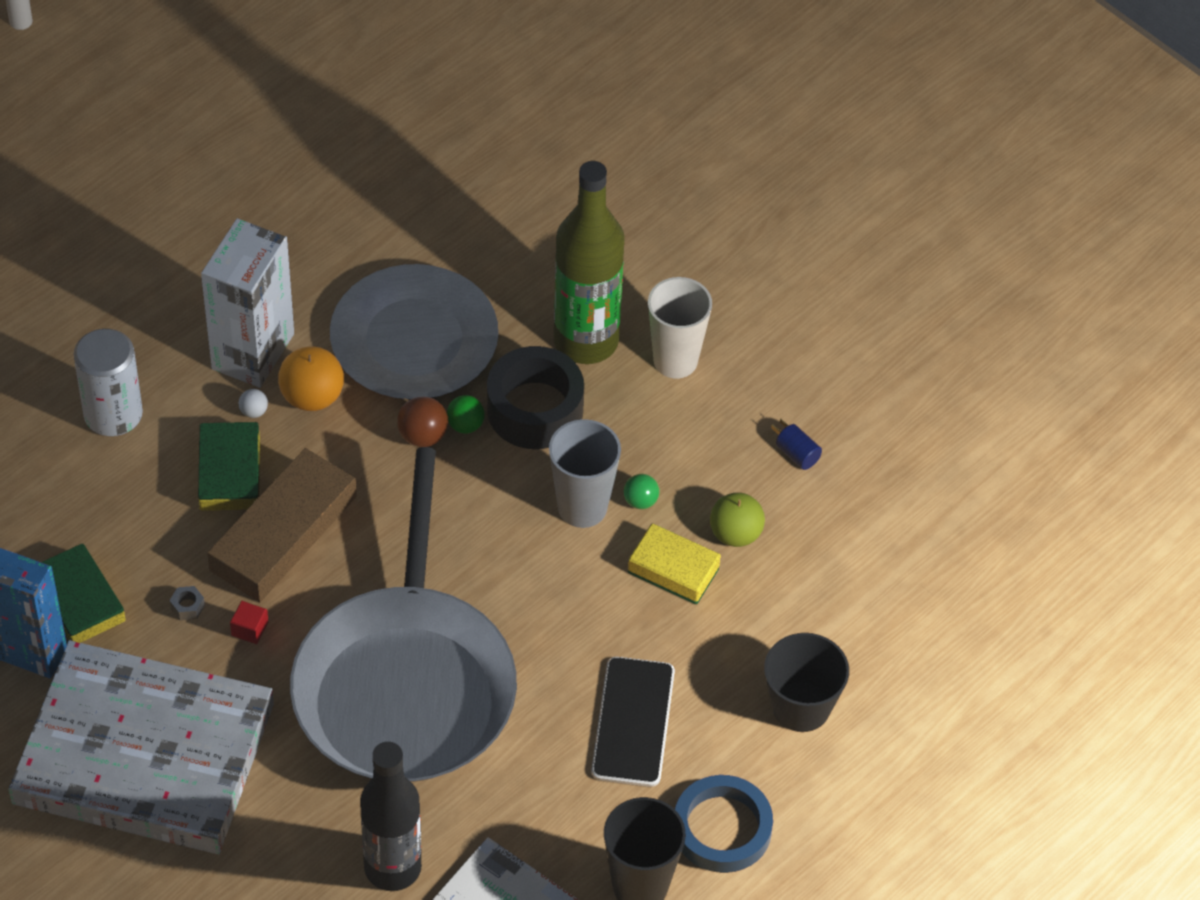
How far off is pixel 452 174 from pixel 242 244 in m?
0.384

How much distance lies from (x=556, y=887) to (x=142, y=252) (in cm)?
96.3

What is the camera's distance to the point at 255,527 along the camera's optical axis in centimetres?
371.0

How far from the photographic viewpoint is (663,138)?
4092 mm

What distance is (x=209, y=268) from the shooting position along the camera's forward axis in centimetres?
373.2

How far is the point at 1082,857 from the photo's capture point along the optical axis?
354.9 centimetres

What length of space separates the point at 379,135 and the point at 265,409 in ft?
1.421

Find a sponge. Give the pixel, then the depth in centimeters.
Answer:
(84, 595), 366.8 centimeters

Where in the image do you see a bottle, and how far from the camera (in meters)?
(390, 822), 3.388 meters

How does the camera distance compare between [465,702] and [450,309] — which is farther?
[450,309]

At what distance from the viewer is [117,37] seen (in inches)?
163.78

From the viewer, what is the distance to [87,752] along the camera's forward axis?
3.549 metres

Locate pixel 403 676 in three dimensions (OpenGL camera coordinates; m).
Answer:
(-0.211, -0.243, -3.647)

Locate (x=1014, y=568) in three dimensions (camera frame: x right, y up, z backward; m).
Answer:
(0.458, -0.131, -3.753)

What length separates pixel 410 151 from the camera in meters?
4.070

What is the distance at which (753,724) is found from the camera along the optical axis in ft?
11.909

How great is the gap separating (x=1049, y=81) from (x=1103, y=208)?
204 mm
